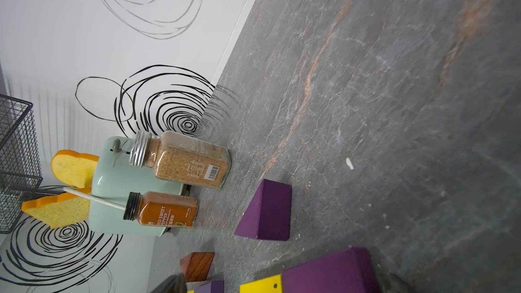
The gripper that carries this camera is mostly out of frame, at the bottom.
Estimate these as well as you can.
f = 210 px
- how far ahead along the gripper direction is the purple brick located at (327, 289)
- about 0.8 centimeters
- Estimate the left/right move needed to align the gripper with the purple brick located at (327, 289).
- 2.2 centimeters right
